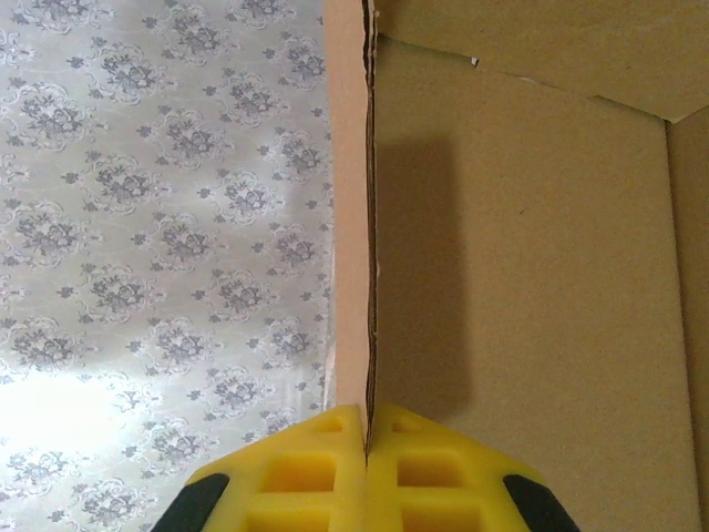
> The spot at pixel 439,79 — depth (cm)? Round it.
~14 centimeters
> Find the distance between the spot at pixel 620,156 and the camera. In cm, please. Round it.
~16 centimeters
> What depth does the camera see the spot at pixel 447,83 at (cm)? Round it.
~14 centimeters
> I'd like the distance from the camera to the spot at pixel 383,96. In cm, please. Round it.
~13 centimeters
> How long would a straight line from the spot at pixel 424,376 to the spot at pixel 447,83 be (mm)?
~91 millimeters
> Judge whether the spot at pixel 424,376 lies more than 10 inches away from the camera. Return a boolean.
false
